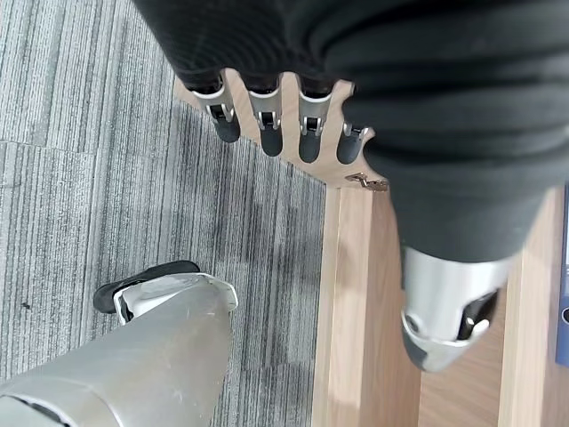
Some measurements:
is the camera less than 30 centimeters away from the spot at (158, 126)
No.
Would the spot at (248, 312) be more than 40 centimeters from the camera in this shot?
Yes.
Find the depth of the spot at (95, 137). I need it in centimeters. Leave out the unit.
48.6
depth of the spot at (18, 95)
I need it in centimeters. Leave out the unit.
44.2
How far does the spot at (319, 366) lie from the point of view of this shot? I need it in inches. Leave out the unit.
25.5
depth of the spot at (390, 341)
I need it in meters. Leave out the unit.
0.663
